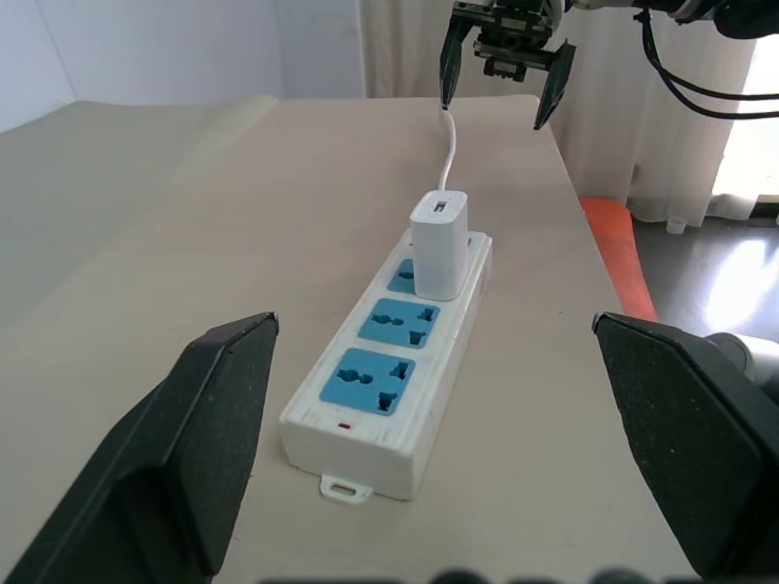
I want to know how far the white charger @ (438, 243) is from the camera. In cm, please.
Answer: 23.2 centimeters
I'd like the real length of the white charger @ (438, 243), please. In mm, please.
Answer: 58 millimeters
